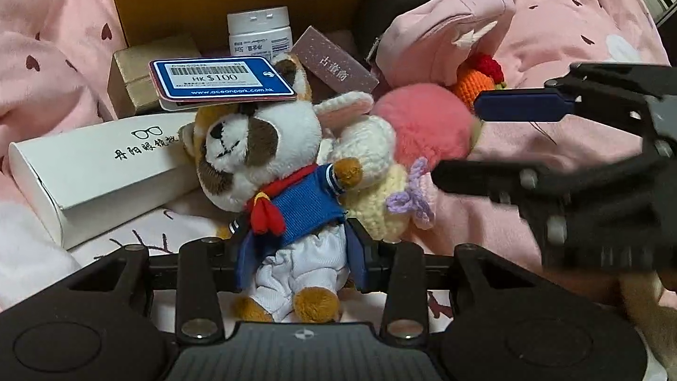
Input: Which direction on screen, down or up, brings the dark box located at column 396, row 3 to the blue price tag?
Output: down
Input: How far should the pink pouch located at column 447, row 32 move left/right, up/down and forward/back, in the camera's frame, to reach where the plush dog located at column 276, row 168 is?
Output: 11.2 cm left, 8.8 cm down, 6.9 cm back
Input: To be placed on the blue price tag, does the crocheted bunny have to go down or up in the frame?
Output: up
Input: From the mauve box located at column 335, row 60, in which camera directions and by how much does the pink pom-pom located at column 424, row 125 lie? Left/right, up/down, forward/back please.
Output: 5.6 cm right, 4.2 cm down, 0.5 cm back
